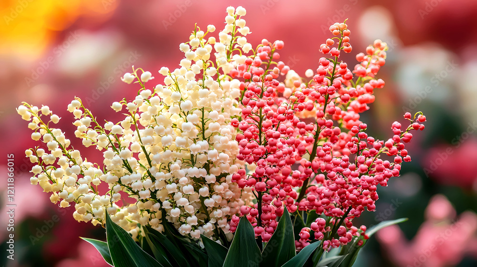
The distance from the camera to the white flower bunch at (156, 144) comes out to 36.5 cm.
distance from the white flower bunch at (156, 144) to the pink flower bunch at (314, 141) is roughly 13.2 cm
From the lens, the spot at pixel (110, 36) is about 57.5 cm away.
